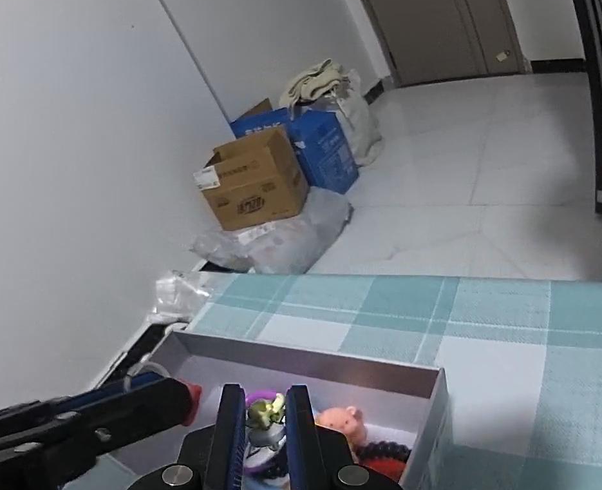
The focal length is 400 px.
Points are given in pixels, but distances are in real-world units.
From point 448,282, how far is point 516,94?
183.9 centimetres

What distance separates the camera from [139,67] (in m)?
1.03

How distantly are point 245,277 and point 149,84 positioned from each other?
933 mm

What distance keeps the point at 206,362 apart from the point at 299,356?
8.7cm

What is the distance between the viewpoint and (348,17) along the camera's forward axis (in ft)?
6.83

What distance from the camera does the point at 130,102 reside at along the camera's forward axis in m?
1.01

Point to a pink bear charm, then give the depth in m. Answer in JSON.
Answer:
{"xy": [342, 420], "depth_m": 0.188}

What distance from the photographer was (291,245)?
3.477 feet

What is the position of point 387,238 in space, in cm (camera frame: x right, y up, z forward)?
(24.3, 2.2, 110.4)

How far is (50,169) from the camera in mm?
834

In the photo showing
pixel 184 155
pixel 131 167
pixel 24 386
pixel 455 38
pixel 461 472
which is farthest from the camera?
pixel 455 38

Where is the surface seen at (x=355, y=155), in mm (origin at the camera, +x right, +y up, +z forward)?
(208, 345, 1487)

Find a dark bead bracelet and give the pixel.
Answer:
(384, 451)

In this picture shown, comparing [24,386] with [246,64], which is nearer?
[24,386]

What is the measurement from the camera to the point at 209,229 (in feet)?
4.08

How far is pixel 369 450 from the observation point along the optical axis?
186 millimetres

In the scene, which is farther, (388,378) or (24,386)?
(24,386)

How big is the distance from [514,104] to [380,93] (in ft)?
3.19

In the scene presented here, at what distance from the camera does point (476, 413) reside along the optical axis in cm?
18.8
